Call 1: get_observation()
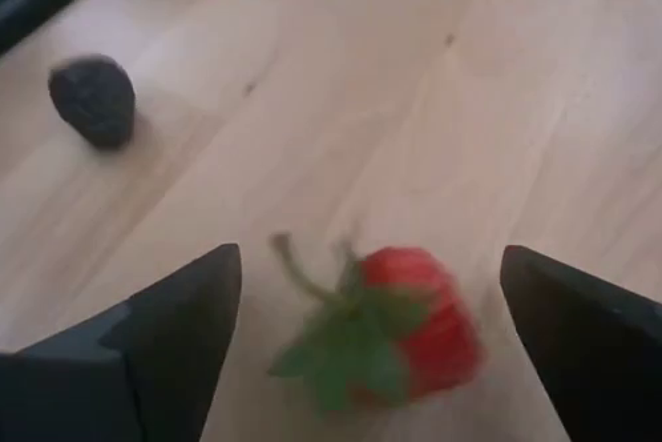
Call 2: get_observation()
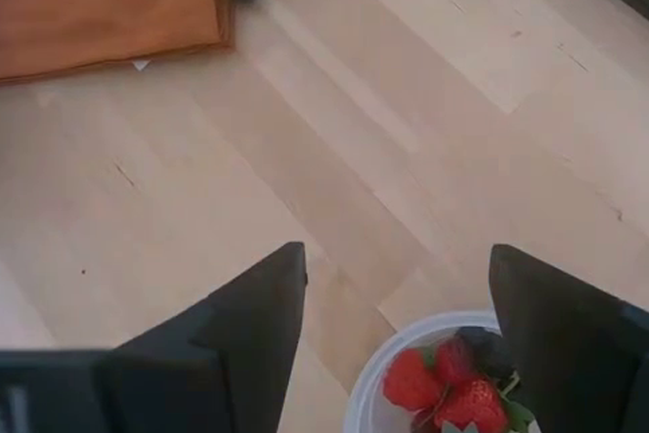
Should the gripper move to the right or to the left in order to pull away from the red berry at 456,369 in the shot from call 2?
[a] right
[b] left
[b] left
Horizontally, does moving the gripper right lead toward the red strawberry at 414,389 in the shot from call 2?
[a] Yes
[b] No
[a] Yes
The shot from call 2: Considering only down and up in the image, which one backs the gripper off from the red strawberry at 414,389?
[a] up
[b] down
[a] up
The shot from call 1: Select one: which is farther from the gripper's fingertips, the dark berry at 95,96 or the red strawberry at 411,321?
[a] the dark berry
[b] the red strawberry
[a] the dark berry
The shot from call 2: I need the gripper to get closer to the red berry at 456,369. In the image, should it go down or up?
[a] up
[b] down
[b] down
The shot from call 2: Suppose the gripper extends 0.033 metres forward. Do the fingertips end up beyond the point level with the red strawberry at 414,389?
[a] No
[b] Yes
[a] No
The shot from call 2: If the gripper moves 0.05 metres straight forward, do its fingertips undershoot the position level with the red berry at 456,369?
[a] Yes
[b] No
[a] Yes
